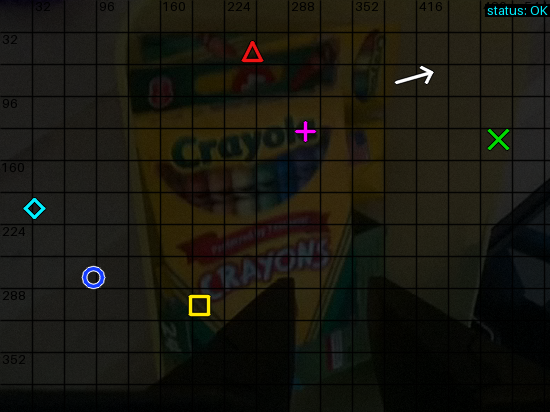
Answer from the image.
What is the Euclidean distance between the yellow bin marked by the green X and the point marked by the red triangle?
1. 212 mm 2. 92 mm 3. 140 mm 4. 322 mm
2. 92 mm
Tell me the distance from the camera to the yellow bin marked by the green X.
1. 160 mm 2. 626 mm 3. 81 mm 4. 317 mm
1. 160 mm
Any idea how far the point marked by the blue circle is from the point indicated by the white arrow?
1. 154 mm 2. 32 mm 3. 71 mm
1. 154 mm
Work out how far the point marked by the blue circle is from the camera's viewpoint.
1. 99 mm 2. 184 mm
2. 184 mm
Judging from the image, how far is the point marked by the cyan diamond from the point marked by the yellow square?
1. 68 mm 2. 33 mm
1. 68 mm
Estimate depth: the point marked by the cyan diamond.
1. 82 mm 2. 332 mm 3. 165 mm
3. 165 mm
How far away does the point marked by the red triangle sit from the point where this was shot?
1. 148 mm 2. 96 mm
1. 148 mm
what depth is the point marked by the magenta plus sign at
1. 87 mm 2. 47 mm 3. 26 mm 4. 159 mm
4. 159 mm
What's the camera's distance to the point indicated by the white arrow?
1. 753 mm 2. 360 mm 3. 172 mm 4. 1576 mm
3. 172 mm
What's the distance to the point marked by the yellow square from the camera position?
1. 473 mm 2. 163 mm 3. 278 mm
2. 163 mm
